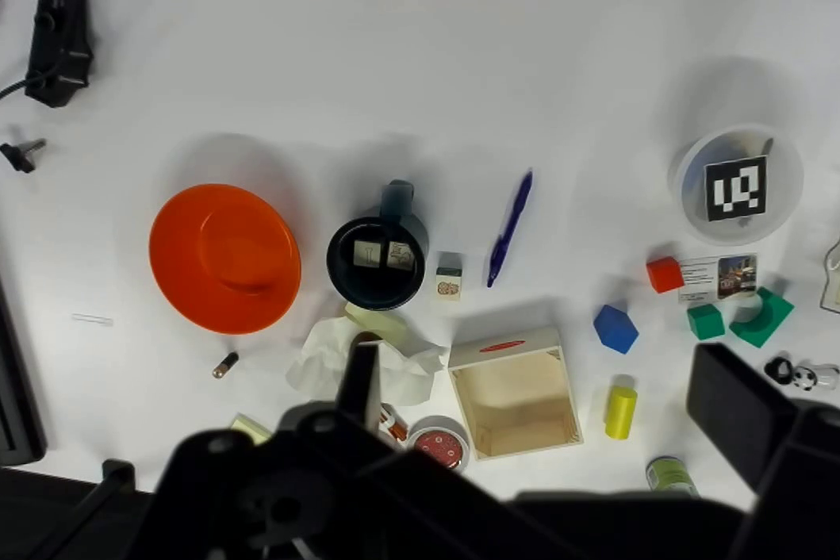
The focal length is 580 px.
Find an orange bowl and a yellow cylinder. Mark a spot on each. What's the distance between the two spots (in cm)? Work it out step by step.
Orange bowl: at (224, 255), depth ≈ 71.4 cm
Yellow cylinder: at (623, 397), depth ≈ 70.5 cm
Gap in the image plane ≈ 51.7 cm
Depth gap = 71.4 − 70.5 = 0.9 cm
Straight-line distance = √(gap in the image plane² + depth gap²) = √(51.7² + 0.9²) = 51.7 cm
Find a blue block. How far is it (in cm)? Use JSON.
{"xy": [611, 324], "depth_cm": 65.7}
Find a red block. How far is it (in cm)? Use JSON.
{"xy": [665, 268], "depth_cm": 64.2}
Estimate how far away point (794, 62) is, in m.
0.582
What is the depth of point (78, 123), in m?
0.689
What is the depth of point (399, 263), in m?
0.657
